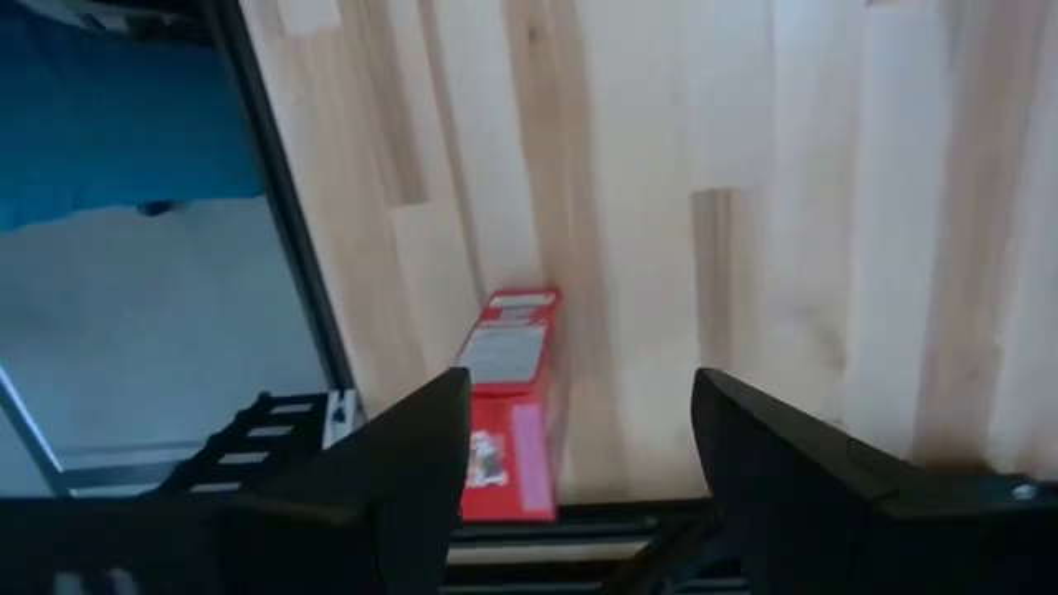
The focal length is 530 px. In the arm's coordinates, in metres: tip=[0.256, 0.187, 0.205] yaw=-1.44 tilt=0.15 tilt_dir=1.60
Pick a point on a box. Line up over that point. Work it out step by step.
Box: at (509, 405)
Going straight down, the gripper lands at: (608, 210)
Error right in the image ≈ -0.034 m
Error up in the image ≈ -0.061 m
Image right, in the arm's axes = (cos(yaw), sin(yaw)) = (cos(-1.44), sin(-1.44)) = (0.130, -0.991)
Image up, in the arm's axes = (-sin(yaw), cos(yaw)) = (0.991, 0.130)
Move = error right * image right + error up * image up = -0.034 * (0.130, -0.991) + (-0.061) * (0.991, 0.130) = (-0.065, 0.026) m
Target = tip + move = (0.256, 0.187) + (-0.065, 0.026) = (0.191, 0.213) m
Distance to move = sqrt((-0.065)^2 + 0.026^2) = 0.070 m
Lined up already (within 0.02 m)? 0.070 >= 0.02, so no
